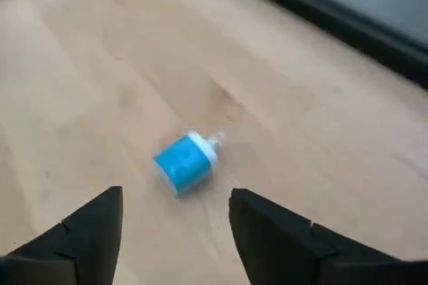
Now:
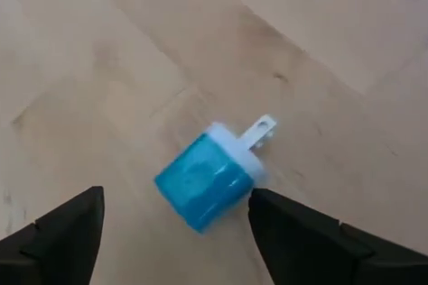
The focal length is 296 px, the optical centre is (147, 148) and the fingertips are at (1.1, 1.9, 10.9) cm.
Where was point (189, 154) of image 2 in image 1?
[178, 146]
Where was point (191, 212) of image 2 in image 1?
[176, 174]
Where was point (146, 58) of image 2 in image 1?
[152, 100]
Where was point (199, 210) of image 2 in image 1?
[180, 174]
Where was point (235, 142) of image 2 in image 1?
[203, 142]
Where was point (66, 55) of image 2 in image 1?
[100, 93]
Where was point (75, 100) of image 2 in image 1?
[103, 119]
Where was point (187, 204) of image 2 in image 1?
[173, 170]
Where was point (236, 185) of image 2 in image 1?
[200, 162]
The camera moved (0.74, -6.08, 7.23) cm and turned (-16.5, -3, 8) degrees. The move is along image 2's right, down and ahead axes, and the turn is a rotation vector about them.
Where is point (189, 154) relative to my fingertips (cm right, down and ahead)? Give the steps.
Same point in image 1: (178, 146)
Lens distortion: small
With the camera's turn undone = (178, 146) rotated by (16.5, 3, -8) degrees = (189, 52)
Parallax in y = 52 - 154 = -102 px
Pixels from centre = 52 - 148 = -96 px
Depth = (focal length * move down - pixels from centre * move ahead) / parallax = (296 * (-6.08) - (-96) * 7.23) / (-102) = (-1799.68 - (-694.08)) / (-102) = -1105.6 / (-102) = 10.8 cm
Right of the camera = (x - centre x) * depth / focal length = (189 - 147) * 10.8 / 296 = 1.5 cm
Down from the camera = (y - centre y) * depth / focal length = (154 - 148) * 10.8 / 296 = 0.2 cm
From the fingertips = (right, down, depth) - fingertips = (1.5, 0.2, 10.8) - (1.1, 1.9, 10.9) = (0.4, -1.7, -0.1) cm
Between the fingers? maybe
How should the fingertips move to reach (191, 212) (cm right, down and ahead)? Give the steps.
Same point in image 1: (176, 174)
Lens distortion: small
With the camera's turn undone = (176, 174) rotated by (16.5, 3, -8) degrees = (190, 82)
Parallax in y = 82 - 212 = -130 px
Pixels from centre = 82 - 148 = -66 px
Depth = (focal length * move down - pixels from centre * move ahead) / parallax = (296 * (-6.08) - (-66) * 7.23) / (-130) = (-1799.68 - (-477.18)) / (-130) = -1322.5 / (-130) = 10.2 cm
Right of the camera = (x - centre x) * depth / focal length = (191 - 147) * 10.2 / 296 = 1.5 cm
Down from the camera = (y - centre y) * depth / focal length = (212 - 148) * 10.2 / 296 = 2.2 cm
From the fingertips = (right, down, depth) - fingertips = (1.5, 2.2, 10.2) - (1.1, 1.9, 10.9) = (0.4, 0.3, -0.7) cm
Between the fingers? yes
